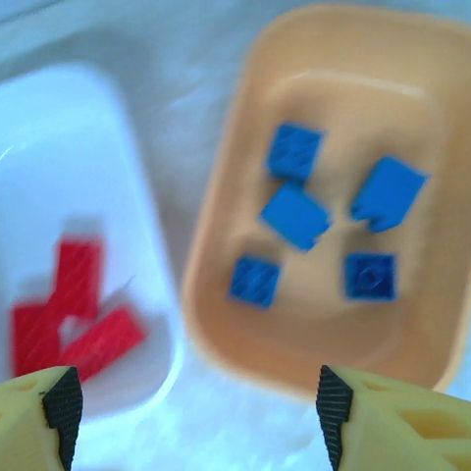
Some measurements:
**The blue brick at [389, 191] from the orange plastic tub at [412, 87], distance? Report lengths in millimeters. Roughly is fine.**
92 millimetres.

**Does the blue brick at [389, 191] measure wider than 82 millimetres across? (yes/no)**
No.

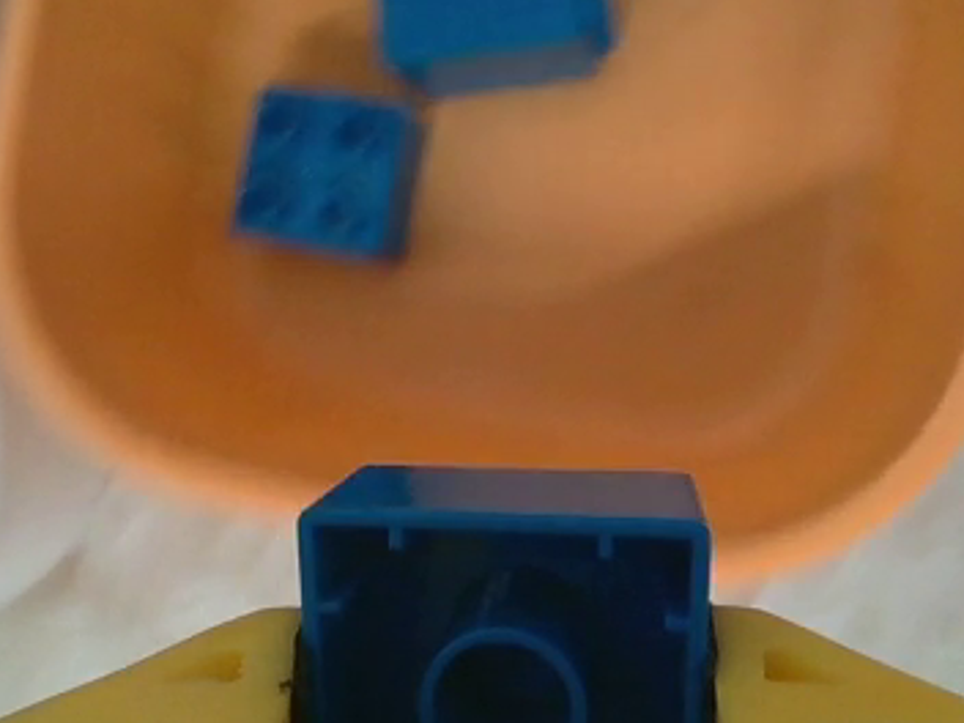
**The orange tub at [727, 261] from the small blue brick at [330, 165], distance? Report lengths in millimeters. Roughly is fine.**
82 millimetres.

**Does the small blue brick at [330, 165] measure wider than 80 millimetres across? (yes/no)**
No.

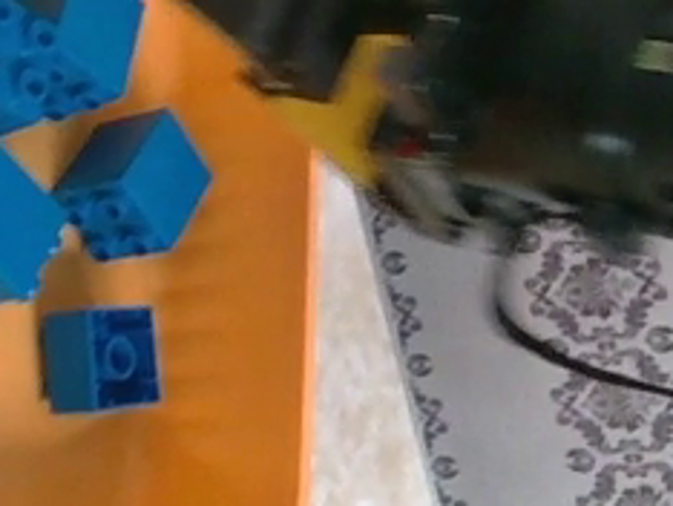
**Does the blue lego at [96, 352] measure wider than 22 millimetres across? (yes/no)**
Yes.

